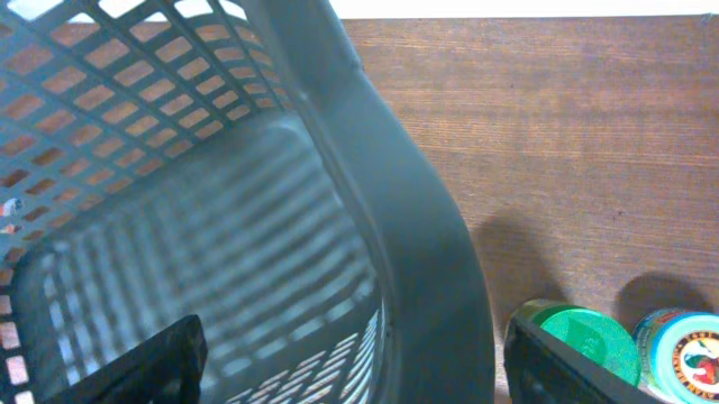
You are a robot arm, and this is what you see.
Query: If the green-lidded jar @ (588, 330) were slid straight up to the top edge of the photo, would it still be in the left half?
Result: No
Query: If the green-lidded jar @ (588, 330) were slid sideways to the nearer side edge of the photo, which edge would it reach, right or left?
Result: Right
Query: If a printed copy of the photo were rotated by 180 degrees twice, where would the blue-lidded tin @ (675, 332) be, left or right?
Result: Right
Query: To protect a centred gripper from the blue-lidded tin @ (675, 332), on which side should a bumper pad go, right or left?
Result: Right
